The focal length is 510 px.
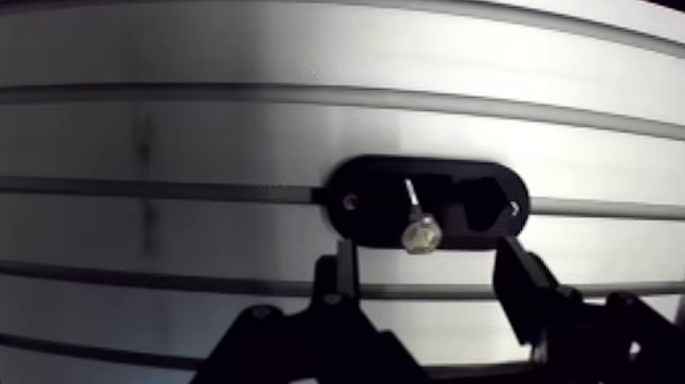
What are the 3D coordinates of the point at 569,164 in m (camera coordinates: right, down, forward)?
(0.122, -0.015, 0.255)

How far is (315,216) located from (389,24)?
0.333 ft

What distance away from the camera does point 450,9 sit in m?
0.241

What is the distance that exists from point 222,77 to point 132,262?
0.108 meters

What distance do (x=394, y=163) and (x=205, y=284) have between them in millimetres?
117

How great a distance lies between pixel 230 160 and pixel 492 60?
0.458 ft

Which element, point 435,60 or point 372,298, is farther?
point 372,298

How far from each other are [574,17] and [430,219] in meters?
0.143

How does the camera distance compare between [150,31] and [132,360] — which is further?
[132,360]

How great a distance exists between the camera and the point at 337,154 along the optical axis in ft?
0.812

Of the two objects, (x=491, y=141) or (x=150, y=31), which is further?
(x=491, y=141)

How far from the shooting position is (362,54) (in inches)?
9.39

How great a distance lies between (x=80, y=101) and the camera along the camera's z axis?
0.235m

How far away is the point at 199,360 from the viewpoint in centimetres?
27.0

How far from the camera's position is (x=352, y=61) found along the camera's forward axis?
23.9 cm

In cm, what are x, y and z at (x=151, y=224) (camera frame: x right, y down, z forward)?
(-9.9, 1.6, 24.9)

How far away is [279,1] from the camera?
23.1 cm

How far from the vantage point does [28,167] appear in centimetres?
23.8

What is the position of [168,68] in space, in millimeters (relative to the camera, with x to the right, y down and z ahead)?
(-85, -61, 234)

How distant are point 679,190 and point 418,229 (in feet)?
0.617

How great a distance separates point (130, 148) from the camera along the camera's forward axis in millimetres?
241
